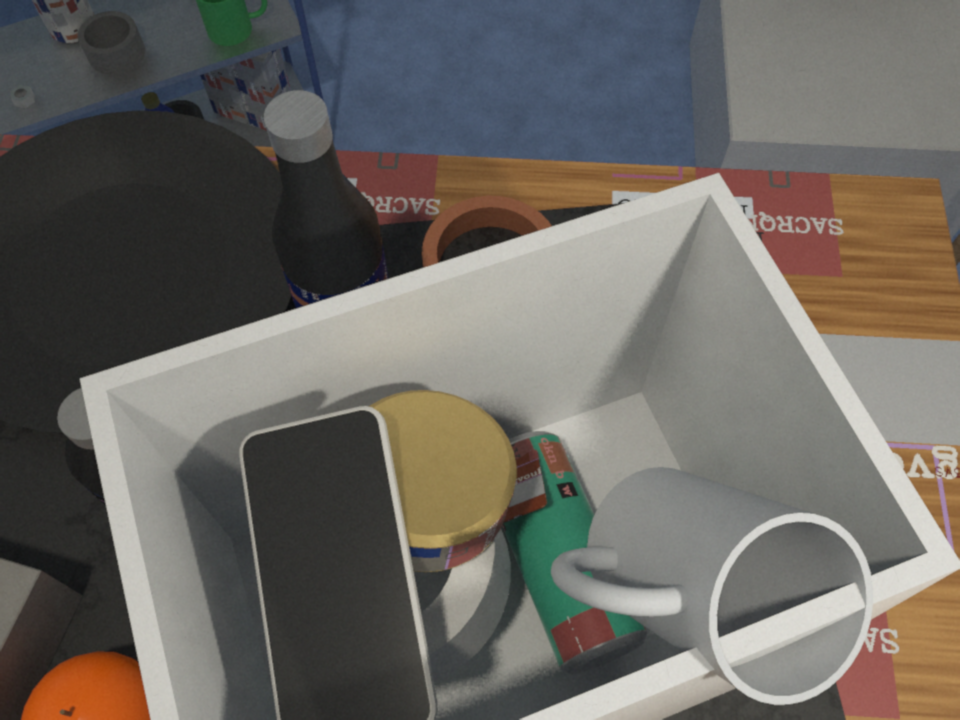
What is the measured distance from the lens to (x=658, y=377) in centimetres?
58.9

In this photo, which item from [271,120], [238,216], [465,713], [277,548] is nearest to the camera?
[277,548]

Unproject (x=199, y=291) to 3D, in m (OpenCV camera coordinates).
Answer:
(-0.199, -0.048, 0.668)

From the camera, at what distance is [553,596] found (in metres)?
0.524

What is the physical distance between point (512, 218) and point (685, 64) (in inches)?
58.28

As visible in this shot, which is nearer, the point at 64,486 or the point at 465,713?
the point at 465,713

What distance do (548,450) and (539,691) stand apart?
13.9 centimetres

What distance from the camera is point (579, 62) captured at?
200.7 centimetres

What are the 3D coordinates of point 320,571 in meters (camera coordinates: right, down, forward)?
(-0.069, 0.092, 0.411)

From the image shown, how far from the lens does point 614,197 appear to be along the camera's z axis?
2.325 feet

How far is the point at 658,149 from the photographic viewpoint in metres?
1.899

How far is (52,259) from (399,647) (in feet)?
1.438

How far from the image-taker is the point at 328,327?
41.6cm

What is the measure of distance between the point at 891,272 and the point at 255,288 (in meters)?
0.453

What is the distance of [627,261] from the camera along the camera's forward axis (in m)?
0.465

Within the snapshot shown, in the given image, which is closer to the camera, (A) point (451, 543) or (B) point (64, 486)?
(A) point (451, 543)

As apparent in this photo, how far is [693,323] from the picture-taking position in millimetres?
507
